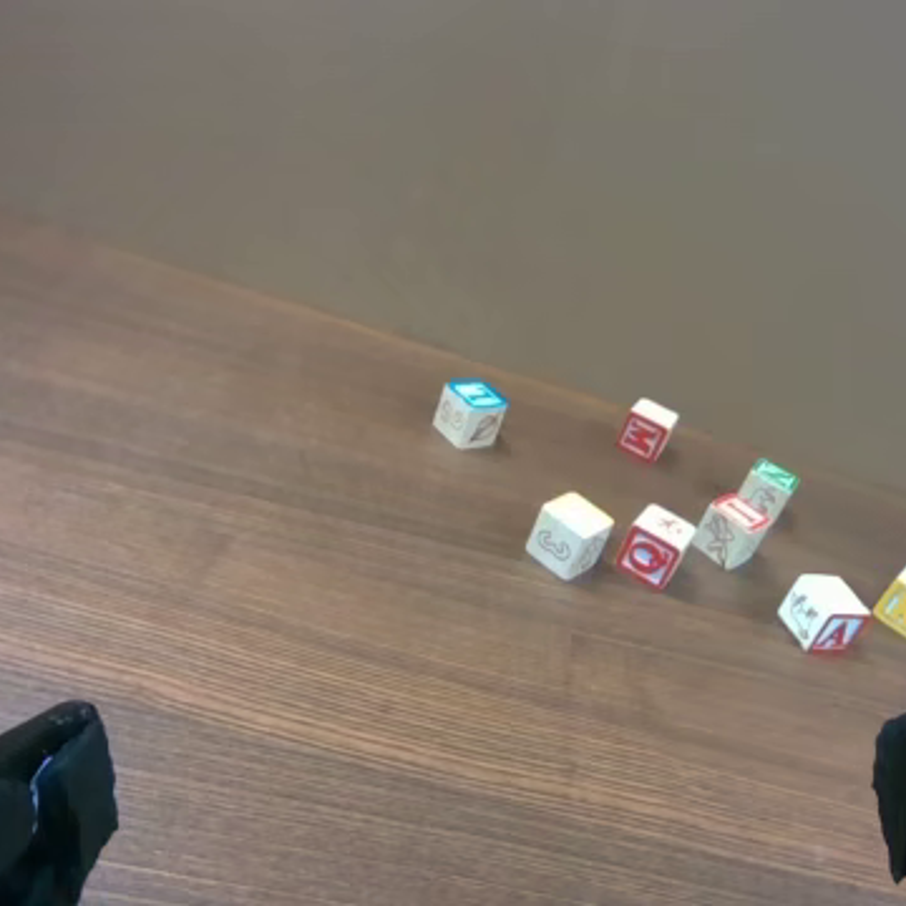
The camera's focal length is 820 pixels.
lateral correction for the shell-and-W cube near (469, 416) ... 2.7 cm to the left.
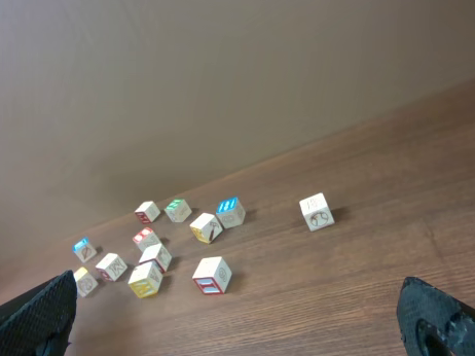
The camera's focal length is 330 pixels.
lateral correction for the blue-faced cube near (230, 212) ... 1.2 cm to the left.
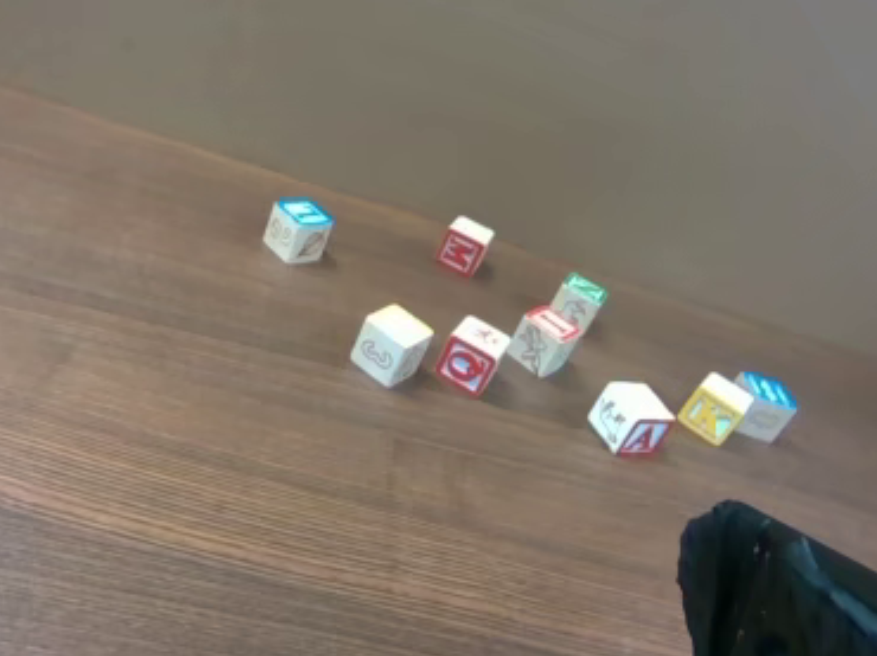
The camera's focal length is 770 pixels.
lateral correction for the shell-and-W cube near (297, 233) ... 2.7 cm to the left.
